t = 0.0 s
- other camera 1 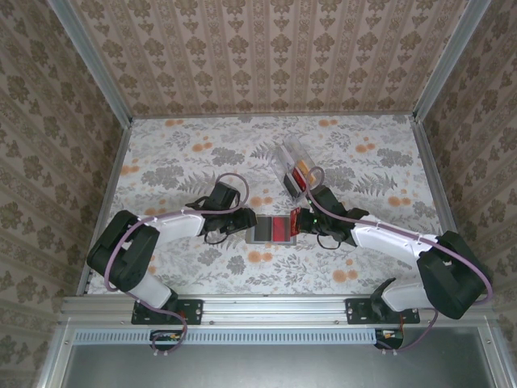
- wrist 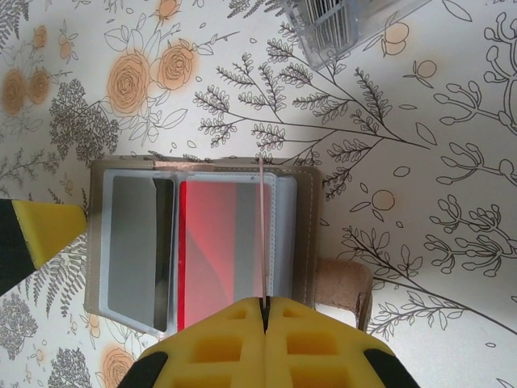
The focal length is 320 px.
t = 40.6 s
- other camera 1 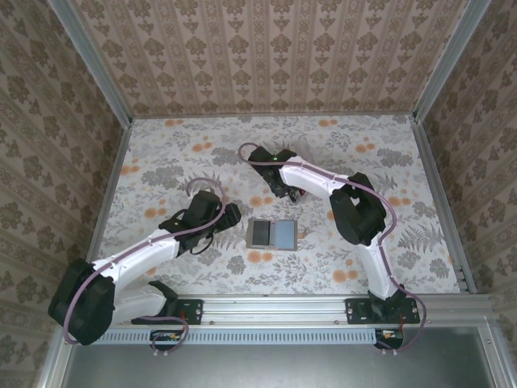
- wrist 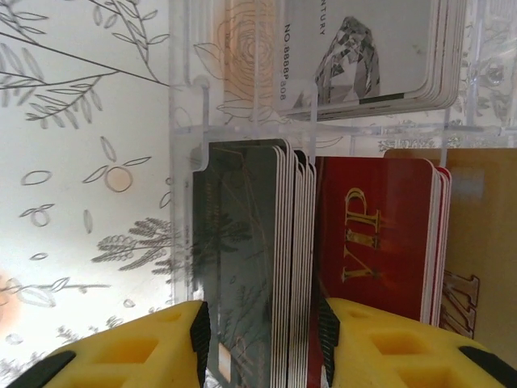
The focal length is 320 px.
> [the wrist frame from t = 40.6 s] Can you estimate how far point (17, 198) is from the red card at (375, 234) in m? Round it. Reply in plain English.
The red card at (375, 234) and point (17, 198) are 0.11m apart.
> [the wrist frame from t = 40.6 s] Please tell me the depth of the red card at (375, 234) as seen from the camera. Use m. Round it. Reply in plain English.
The scene depth at the red card at (375, 234) is 0.08m.
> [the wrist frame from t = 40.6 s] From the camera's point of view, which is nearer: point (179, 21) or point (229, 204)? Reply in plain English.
In the depth comparison of point (179, 21) and point (229, 204), the closer one is point (229, 204).
